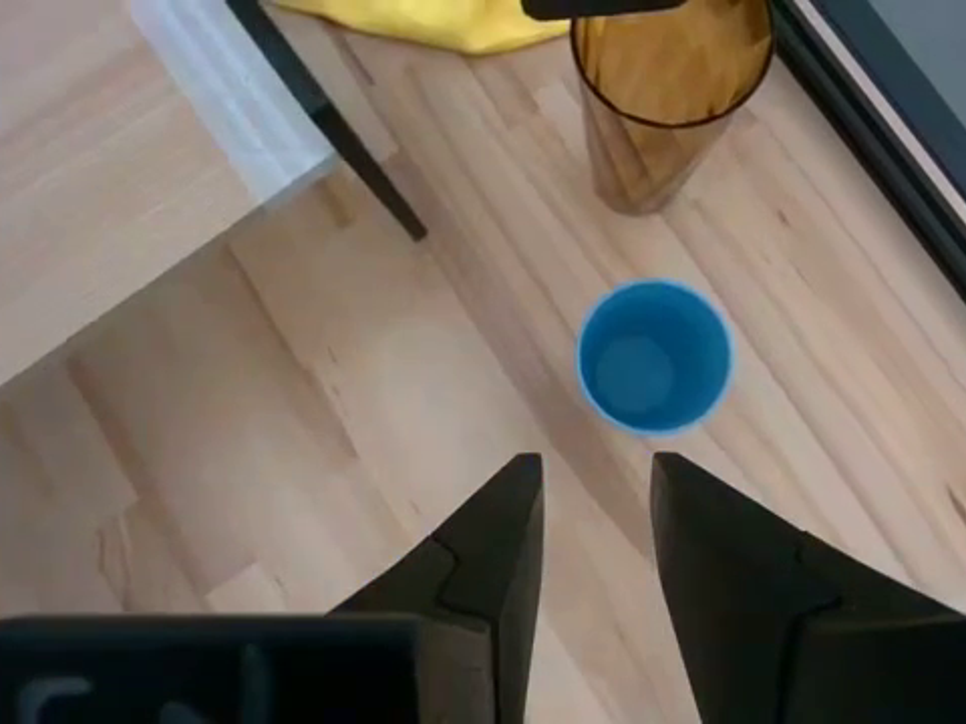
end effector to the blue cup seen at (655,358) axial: 30.8 centimetres.
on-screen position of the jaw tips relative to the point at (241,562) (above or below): Above.
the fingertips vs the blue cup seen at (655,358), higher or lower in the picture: Lower.
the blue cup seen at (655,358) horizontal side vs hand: Right.
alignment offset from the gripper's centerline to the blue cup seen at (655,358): 6.2 centimetres to the right / 9.2 centimetres down.
